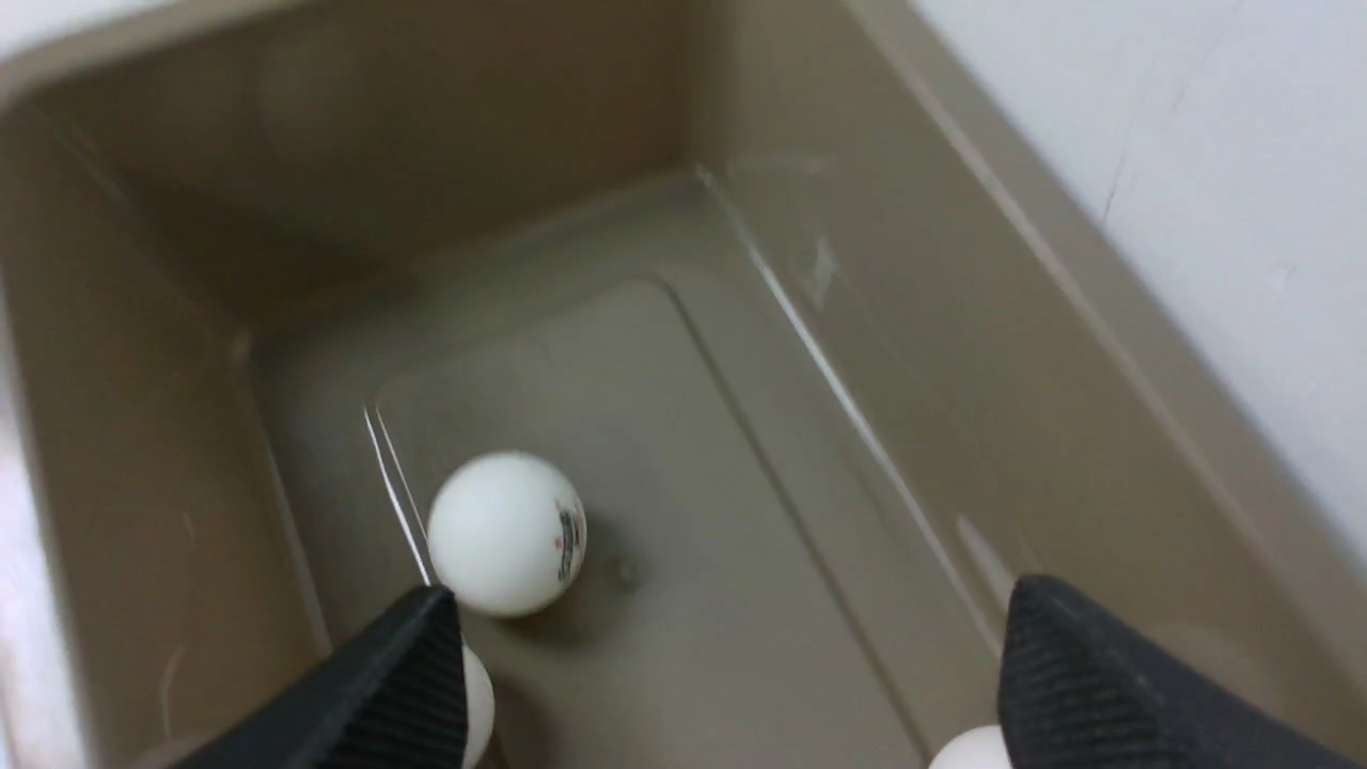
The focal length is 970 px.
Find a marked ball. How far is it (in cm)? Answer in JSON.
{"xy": [506, 532], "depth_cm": 23.1}
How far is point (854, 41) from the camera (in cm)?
23.6
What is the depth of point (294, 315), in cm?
29.7
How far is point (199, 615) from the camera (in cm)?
20.8
